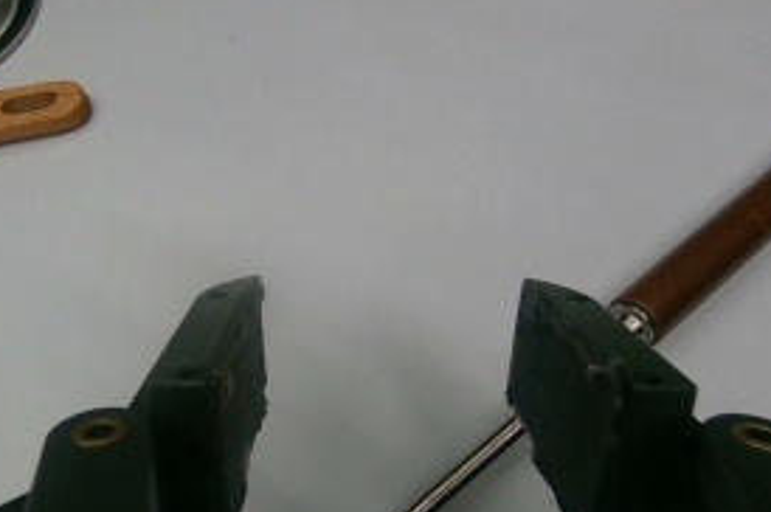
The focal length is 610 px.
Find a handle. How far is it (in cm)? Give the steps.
Pixel: (716, 251)
Opposite edges: (727, 206), (761, 244)
Size in pixels = √((761 − 727)² + (244 − 206)²) = 51 px
True size ≈ 1.5 cm
Distance = focal length × true size / size in pixels = 610 × 1.5 / 51 = 17.9 cm
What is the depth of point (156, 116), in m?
0.24
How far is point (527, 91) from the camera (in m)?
0.25
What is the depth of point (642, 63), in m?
0.26
